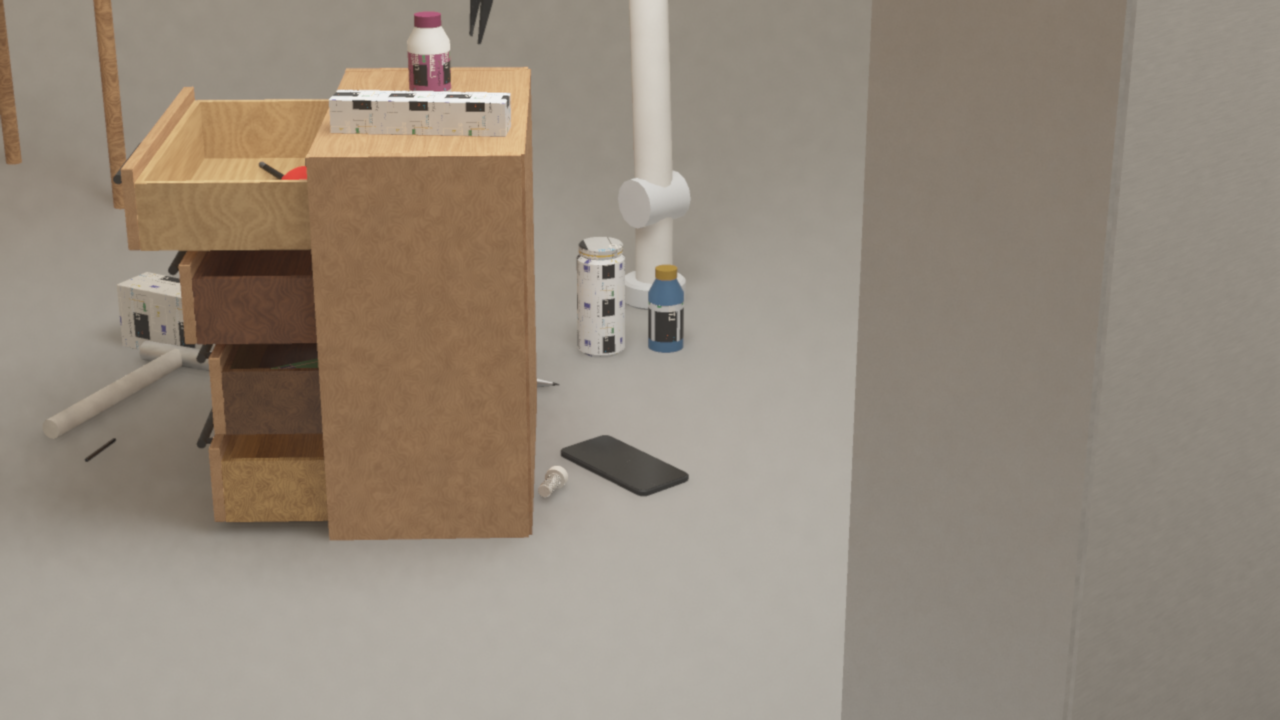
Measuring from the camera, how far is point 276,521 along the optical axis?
2.206m

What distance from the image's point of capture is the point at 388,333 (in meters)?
2.077

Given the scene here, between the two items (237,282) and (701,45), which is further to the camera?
(701,45)

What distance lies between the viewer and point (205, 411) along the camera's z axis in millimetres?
2500

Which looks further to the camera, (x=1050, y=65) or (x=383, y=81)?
(x=383, y=81)

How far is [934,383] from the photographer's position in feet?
4.677

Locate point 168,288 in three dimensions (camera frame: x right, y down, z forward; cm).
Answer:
(-63.3, -9.6, 266.7)

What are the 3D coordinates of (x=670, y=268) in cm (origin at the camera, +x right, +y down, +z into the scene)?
(4.1, -12.3, 267.3)

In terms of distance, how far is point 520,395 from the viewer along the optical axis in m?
2.108

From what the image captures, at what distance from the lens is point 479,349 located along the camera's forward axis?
6.848 ft

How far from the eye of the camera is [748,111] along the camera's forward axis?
12.921ft

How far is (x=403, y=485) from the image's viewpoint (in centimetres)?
214.1

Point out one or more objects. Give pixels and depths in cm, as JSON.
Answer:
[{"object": "bottle", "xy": [666, 311], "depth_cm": 267.2}, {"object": "hammer", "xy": [126, 385], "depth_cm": 252.7}]

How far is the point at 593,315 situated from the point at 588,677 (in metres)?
0.841

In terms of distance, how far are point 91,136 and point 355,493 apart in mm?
1858

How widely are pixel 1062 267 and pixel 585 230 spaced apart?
1931 millimetres

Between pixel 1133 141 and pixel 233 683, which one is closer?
pixel 1133 141

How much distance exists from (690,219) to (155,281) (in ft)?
3.092
